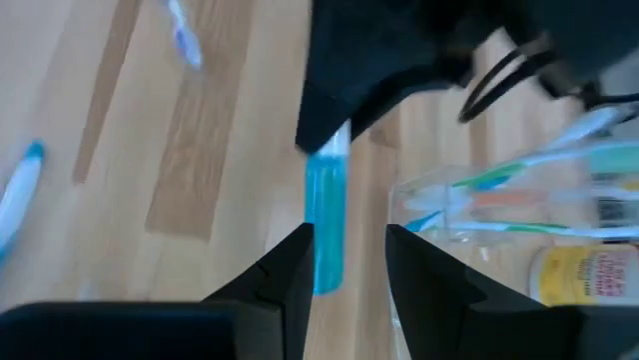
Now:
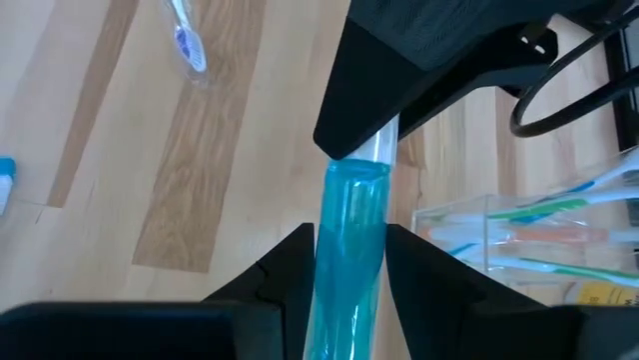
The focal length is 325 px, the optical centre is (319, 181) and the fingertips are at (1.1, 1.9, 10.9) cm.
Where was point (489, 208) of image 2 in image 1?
[450, 178]
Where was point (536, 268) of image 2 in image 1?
[492, 227]
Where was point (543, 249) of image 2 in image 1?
[500, 211]
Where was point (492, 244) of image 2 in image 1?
[456, 210]
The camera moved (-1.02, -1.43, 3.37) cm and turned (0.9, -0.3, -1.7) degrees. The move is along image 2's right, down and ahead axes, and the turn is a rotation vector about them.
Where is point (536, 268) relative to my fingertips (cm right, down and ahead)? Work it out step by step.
Same point in image 1: (492, 227)
Lens distortion: small
Without the rotation = (492, 227) rotated by (-0.9, 0.3, 1.7) degrees = (493, 238)
Shift in x = 493 - 536 = -43 px
Pixels from centre = 493 - 319 = 174 px
Depth = (focal length * move right - pixels from centre * move ahead) / shift = (325 * (-1.02) - 174 * 3.37) / (-43) = (-331.5 - 586.38) / (-43) = -917.88 / (-43) = 21.3 cm
Right of the camera: about 14.4 cm
Down from the camera: about 5.8 cm
Offset = (right, down, depth) - fingertips = (14.4, 5.8, 21.3) - (1.1, 1.9, 10.9) = (13.3, 3.9, 10.4) cm
Between the fingers? no
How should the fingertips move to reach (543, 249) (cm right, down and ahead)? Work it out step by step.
Same point in image 1: (500, 211)
Lens distortion: small
Without the rotation = (500, 211) rotated by (-0.9, 0.3, 1.7) degrees = (501, 222)
Shift in x = 501 - 543 = -42 px
Pixels from centre = 501 - 319 = 182 px
Depth = (focal length * move right - pixels from centre * move ahead) / shift = (325 * (-1.02) - 182 * 3.37) / (-42) = (-331.5 - 613.34) / (-42) = -944.84 / (-42) = 22.5 cm
Right of the camera: about 15.7 cm
Down from the camera: about 4.8 cm
Offset = (right, down, depth) - fingertips = (15.7, 4.8, 22.5) - (1.1, 1.9, 10.9) = (14.6, 2.9, 11.6) cm
Between the fingers? no
